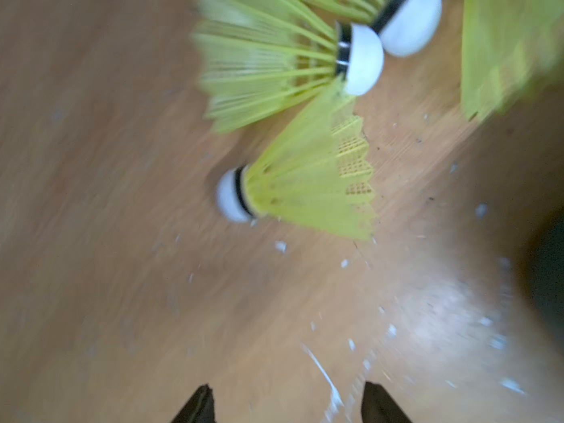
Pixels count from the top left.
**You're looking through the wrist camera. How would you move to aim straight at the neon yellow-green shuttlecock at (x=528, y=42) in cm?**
11.3 centimeters right, then 10.9 centimeters up.

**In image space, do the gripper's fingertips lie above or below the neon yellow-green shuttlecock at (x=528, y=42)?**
Below.

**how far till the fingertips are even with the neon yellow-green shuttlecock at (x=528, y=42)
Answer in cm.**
8.7 centimeters.

